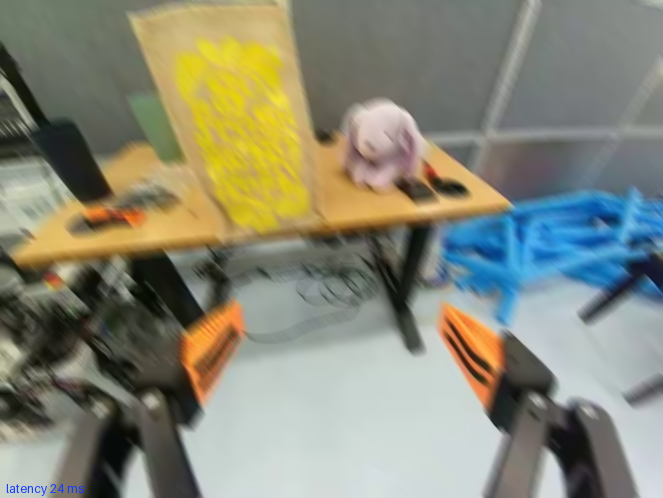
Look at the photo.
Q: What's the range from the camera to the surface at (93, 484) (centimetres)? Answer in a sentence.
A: Seen from the camera, the surface at (93, 484) lies at a depth of 7.6 cm.
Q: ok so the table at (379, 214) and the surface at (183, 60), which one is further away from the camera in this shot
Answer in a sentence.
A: Of the table at (379, 214) and the surface at (183, 60), the more distant from the viewpoint is the table at (379, 214).
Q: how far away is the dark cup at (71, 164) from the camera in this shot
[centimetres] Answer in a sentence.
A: The range from the camera to the dark cup at (71, 164) is 51.0 cm.
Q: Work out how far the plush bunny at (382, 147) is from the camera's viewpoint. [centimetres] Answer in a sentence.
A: Measured from the camera, the plush bunny at (382, 147) is 56.0 cm away.
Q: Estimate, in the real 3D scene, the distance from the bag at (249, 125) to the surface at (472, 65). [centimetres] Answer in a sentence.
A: Between the bag at (249, 125) and the surface at (472, 65), the distance is 118.5 cm.
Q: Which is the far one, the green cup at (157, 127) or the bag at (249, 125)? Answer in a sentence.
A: Of the pair the green cup at (157, 127) and the bag at (249, 125), the one farther out is the green cup.
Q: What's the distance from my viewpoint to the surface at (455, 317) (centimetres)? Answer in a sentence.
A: In camera coordinates, the surface at (455, 317) has a depth of 15.9 cm.
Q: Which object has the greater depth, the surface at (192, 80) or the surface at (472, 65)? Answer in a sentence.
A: Of the surface at (192, 80) and the surface at (472, 65), the one sitting further away is the surface at (472, 65).
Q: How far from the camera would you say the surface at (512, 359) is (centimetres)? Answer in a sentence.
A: The depth of the surface at (512, 359) is 11.9 cm.
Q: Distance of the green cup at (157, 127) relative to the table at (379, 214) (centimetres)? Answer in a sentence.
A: The table at (379, 214) and the green cup at (157, 127) are 67.0 cm apart.
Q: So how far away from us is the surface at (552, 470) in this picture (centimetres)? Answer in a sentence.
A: In camera coordinates, the surface at (552, 470) has a depth of 75.8 cm.
